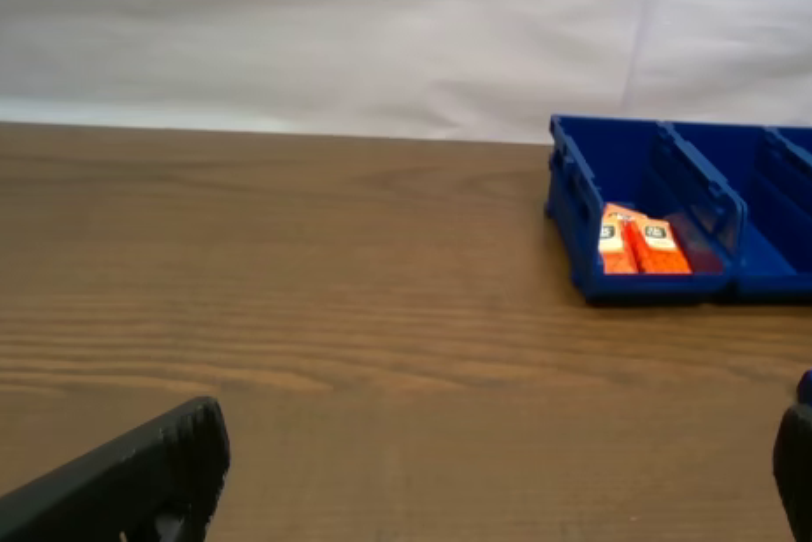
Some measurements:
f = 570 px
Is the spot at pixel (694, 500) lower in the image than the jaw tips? yes
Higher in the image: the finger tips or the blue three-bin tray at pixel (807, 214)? the blue three-bin tray at pixel (807, 214)
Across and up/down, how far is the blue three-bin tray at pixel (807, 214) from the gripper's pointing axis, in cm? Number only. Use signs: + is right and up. (22.3, -11.1)
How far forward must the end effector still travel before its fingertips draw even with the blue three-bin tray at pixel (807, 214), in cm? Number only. 33.7
